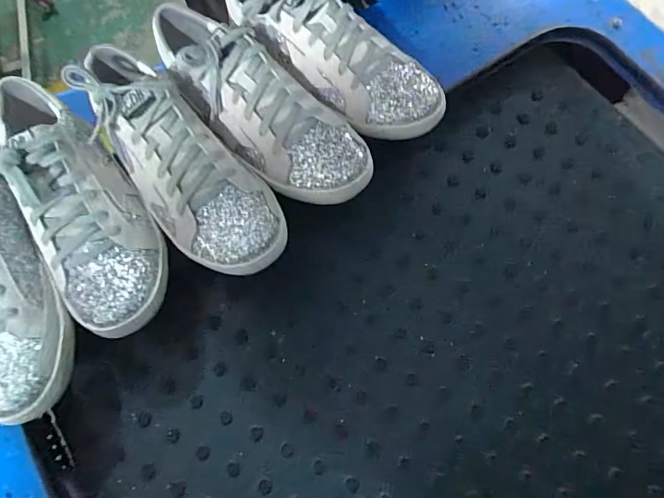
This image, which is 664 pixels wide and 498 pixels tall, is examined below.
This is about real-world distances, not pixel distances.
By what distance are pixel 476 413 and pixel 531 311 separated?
0.100 meters

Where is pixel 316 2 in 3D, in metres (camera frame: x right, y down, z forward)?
(-0.014, -0.214, 0.389)

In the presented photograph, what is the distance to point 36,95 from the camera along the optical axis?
1.275 ft

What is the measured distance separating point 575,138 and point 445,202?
5.85 inches

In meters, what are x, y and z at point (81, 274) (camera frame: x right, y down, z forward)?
(-0.189, 0.019, 0.338)

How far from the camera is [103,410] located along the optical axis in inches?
14.76

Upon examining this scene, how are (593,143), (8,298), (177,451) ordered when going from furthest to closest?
(593,143)
(177,451)
(8,298)

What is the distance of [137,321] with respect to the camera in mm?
336

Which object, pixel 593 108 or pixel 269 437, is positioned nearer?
pixel 269 437

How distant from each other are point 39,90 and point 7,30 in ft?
3.852

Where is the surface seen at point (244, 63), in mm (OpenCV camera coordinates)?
(-72, -153, 368)

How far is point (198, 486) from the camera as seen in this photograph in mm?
363

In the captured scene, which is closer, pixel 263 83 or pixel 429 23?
pixel 263 83

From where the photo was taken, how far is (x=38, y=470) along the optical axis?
0.342 m

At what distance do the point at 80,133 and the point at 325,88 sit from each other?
0.215 m

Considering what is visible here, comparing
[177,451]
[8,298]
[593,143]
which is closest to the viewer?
[8,298]

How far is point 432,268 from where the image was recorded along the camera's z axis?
0.419 m

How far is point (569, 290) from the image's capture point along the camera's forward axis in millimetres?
412

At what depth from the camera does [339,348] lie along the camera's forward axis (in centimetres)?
39.9

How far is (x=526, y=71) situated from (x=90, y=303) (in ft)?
1.534

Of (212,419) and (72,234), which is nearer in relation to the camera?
(72,234)

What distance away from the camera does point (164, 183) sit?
1.157ft

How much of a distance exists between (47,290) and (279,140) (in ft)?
0.707
